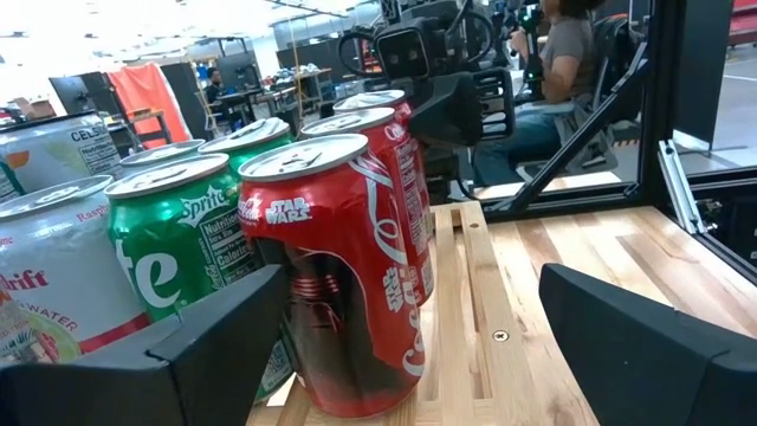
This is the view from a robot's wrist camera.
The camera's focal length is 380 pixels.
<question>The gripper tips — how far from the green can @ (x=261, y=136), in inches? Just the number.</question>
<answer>5.6</answer>
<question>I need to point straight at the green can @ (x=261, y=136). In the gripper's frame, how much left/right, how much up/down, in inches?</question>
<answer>left by 3.0; up by 1.0</answer>
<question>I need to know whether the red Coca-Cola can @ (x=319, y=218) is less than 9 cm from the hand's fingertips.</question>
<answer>yes</answer>
